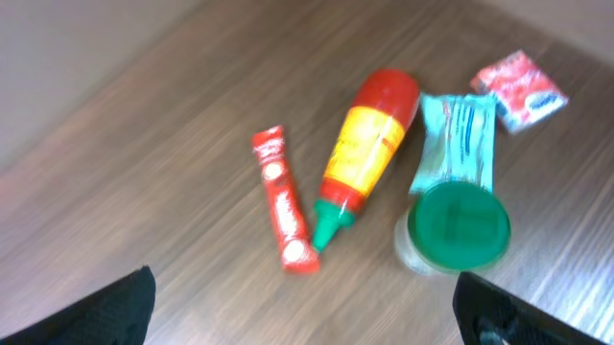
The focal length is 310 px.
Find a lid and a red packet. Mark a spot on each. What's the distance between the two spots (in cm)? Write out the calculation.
Lid: at (459, 234), depth ≈ 19.9 cm
Red packet: at (299, 255), depth ≈ 29.3 cm
Offset in the image plane ≈ 11.1 cm
Depth offset = 29.3 - 19.9 = 9.4 cm
Straight-line distance = √(offset in the image plane² + depth offset²) = √(11.1² + 9.4²) = 14.5 cm
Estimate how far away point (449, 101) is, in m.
0.31
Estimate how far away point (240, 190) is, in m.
0.33
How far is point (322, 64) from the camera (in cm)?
38.0
